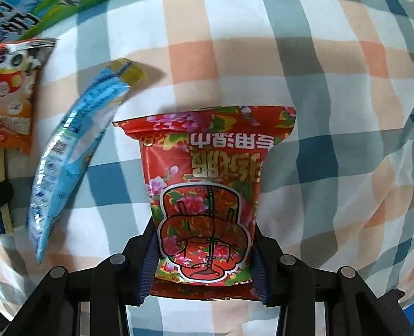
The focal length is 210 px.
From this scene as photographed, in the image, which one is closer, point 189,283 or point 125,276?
point 125,276

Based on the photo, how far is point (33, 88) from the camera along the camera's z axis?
116mm

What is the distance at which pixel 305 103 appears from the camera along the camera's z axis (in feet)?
0.364

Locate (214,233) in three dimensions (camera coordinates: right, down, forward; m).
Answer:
(0.003, 0.029, 0.089)

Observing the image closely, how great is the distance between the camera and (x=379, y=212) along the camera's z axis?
11.1 cm

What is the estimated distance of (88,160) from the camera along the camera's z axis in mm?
121

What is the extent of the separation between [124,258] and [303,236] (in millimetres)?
100

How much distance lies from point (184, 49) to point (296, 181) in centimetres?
10.2

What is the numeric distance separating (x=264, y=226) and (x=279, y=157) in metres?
0.040

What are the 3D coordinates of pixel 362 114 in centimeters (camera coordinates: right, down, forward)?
(10.2, -3.4, 10.7)

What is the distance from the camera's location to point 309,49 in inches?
4.28

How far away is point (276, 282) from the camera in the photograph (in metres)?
0.066

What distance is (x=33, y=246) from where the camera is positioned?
0.390 feet

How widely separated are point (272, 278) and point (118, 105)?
121 millimetres

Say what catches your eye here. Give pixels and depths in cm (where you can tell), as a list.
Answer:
- red floral wet-wipe pack (207, 193): 8.8 cm
- orange snack bag (4, 104)
- blue sachet (74, 155): 11.6 cm

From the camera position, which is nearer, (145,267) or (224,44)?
(145,267)

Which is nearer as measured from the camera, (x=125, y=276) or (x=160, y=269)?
(x=125, y=276)

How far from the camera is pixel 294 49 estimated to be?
109 mm
